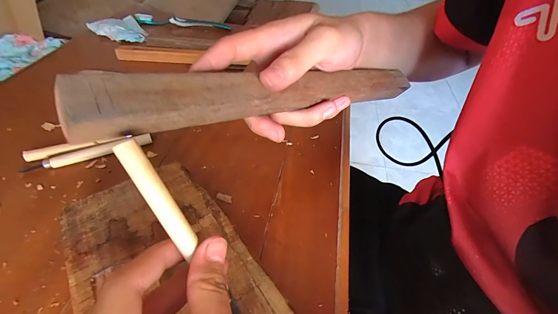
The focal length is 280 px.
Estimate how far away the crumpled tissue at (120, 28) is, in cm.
53.6
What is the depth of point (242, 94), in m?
0.20
